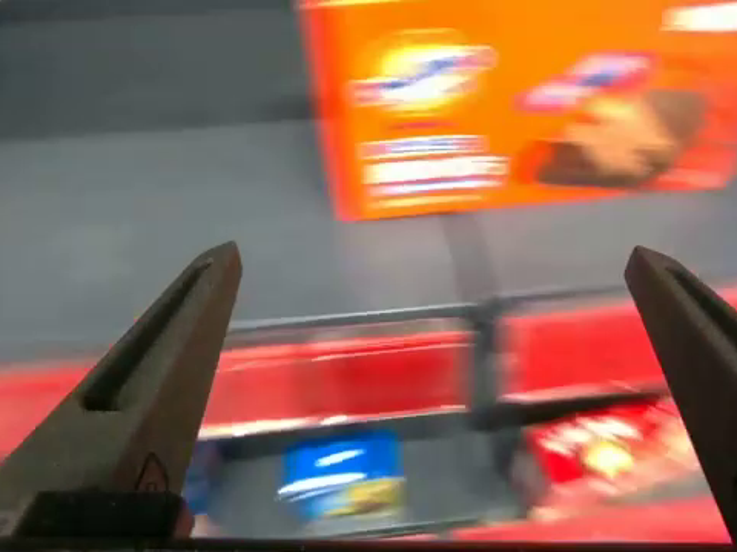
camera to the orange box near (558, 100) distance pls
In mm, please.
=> The depth is 196 mm.
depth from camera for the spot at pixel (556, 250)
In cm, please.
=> 22.2 cm or so.
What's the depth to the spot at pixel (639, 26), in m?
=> Somewhere near 0.174 m.
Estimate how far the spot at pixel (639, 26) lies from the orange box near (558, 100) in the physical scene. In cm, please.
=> Roughly 3.7 cm.
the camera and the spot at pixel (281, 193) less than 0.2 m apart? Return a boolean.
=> false
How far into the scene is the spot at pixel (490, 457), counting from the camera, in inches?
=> 22.9 in, roughly.
